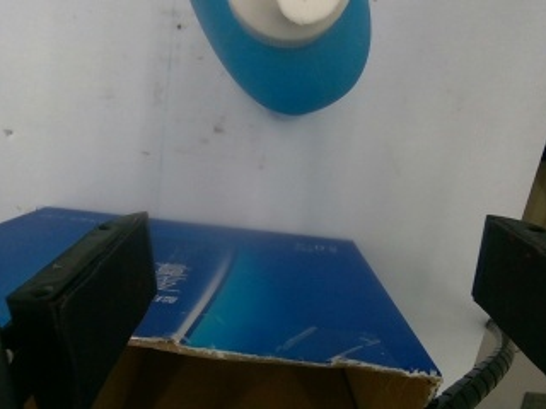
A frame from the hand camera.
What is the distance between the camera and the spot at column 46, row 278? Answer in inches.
2.7 inches

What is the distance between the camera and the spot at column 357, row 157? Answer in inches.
11.8 inches

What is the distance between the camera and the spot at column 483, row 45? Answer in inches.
11.2 inches

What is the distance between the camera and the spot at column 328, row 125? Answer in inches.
11.5 inches

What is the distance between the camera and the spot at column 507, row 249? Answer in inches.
3.3 inches

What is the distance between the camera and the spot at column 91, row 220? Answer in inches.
10.9 inches

